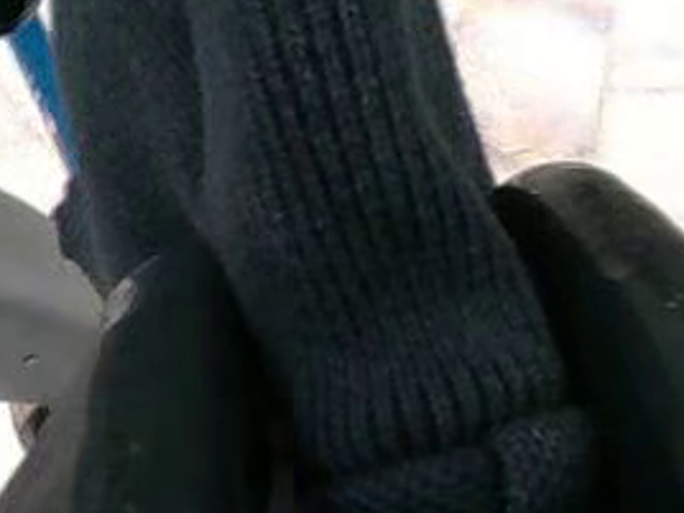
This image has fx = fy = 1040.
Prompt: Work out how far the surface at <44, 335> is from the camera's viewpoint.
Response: 39.6 centimetres

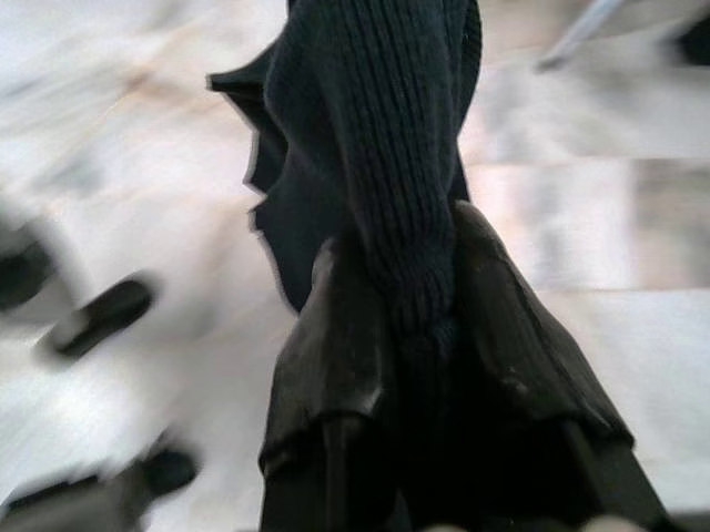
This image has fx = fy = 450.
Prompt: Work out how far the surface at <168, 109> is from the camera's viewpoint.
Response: 88.7 centimetres

